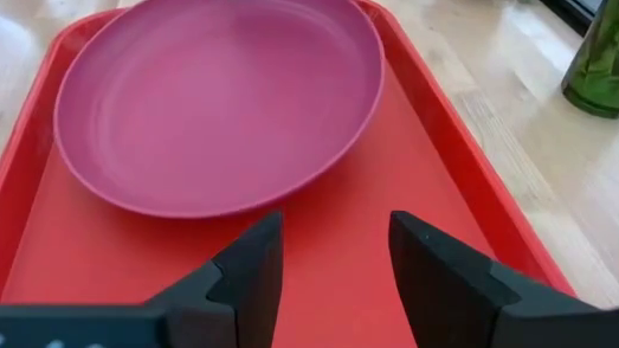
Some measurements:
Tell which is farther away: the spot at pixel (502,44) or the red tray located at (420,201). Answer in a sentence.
In this photo, of the spot at pixel (502,44) and the red tray located at (420,201), the more distant one is the spot at pixel (502,44).
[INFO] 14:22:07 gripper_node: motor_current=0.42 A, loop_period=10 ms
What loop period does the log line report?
10 ms
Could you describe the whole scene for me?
A smooth pinkish-purple dish sits in a red tray on a light wooden surface. Two dark gripper fingers reach in from the bottom of the view. Part of a green, glassy-looking object shows at the upper right.
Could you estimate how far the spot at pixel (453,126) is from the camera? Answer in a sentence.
The z-distance from the camera to the spot at pixel (453,126) is 12.1 inches.
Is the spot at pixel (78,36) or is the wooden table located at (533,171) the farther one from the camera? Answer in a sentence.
Of the spot at pixel (78,36) and the wooden table located at (533,171), the more distant from the viewpoint is the spot at pixel (78,36).
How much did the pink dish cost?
Can't tell from the photo.
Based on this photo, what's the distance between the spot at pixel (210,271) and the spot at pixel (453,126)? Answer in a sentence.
As the crow flies, the spot at pixel (210,271) to the spot at pixel (453,126) is 11.0 inches.
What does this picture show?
It shows a robot gripper's dark fingers over a red tray that holds a pinkish-purple dish.
